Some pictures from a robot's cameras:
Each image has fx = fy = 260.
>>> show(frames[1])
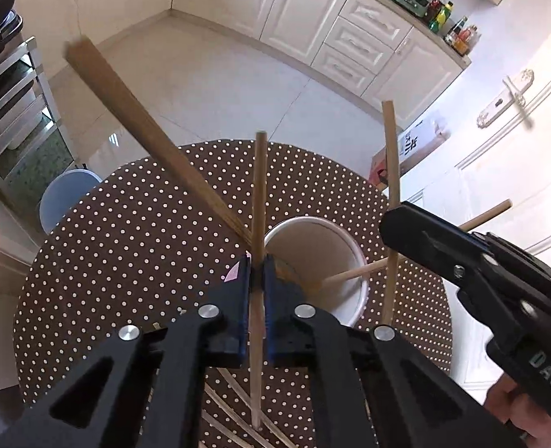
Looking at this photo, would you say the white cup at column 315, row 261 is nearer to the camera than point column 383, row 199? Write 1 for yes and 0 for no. 1
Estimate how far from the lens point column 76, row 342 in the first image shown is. 16.1 cm.
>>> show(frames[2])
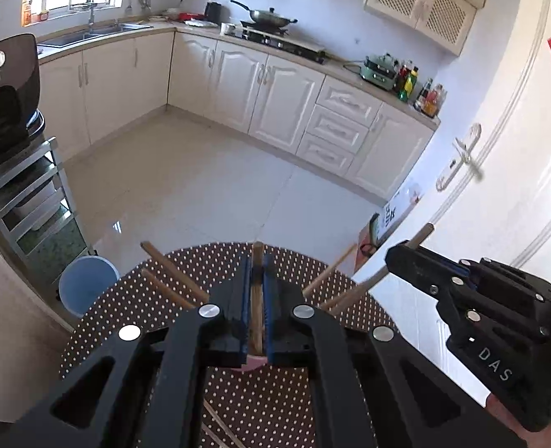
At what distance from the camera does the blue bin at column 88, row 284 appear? Somewhere near 75.3 cm.
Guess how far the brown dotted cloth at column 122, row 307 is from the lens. Roughly 30.8 cm from the viewpoint.
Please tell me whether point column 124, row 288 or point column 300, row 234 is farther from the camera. Point column 300, row 234 is further.
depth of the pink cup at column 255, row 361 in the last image The camera is 25.3 cm from the pink cup at column 255, row 361 in the last image.
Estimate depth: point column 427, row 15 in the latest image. The depth is 102.9 cm.
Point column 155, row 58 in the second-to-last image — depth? Its depth is about 113.8 cm.
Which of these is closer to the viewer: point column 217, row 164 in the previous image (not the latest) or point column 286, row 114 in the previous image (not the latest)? Should be point column 217, row 164 in the previous image (not the latest).
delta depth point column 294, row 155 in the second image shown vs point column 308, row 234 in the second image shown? Around 38.4 cm deeper.
